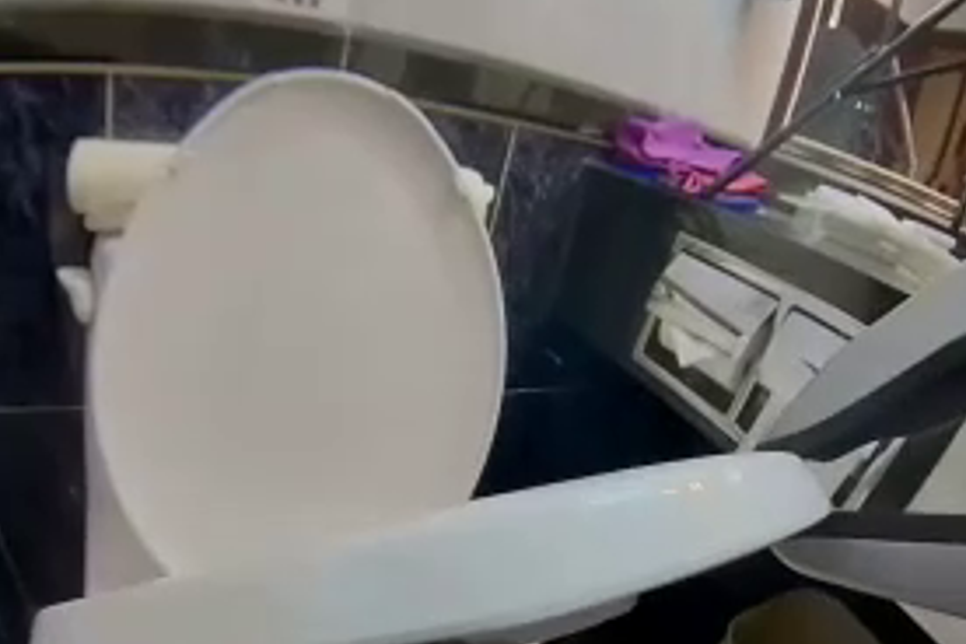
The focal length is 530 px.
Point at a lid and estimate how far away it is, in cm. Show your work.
Pixel: (299, 327)
Edges: (93, 362), (490, 263)
Size in pixels = √((490 − 93)² + (362 − 263)²) = 409 px
Actual size ≈ 33.4 cm
Distance from the camera = focal length × actual size ÷ size in pixels = 530 × 33.4 ÷ 409 = 43.3 cm
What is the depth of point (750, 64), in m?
0.683
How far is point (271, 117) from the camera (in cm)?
36.2
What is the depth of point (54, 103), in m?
0.434
